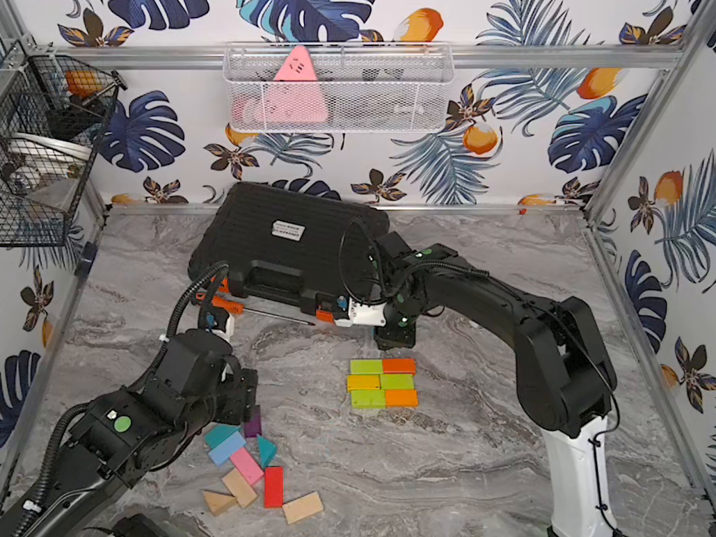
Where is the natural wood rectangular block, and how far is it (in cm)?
(296, 509), 81.5 cm
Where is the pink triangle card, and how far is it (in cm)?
(295, 90), 94.0 cm
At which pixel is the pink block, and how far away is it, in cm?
(247, 465), 85.7 cm
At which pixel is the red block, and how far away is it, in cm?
(274, 476), 86.1 cm
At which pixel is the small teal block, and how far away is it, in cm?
(267, 452), 86.1 cm
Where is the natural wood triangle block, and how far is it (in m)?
(217, 501), 0.811 m
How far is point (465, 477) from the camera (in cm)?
85.5
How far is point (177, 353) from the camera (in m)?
0.545
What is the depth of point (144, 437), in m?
0.490
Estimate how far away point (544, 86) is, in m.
1.026
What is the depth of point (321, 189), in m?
1.245
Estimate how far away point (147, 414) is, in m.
0.516
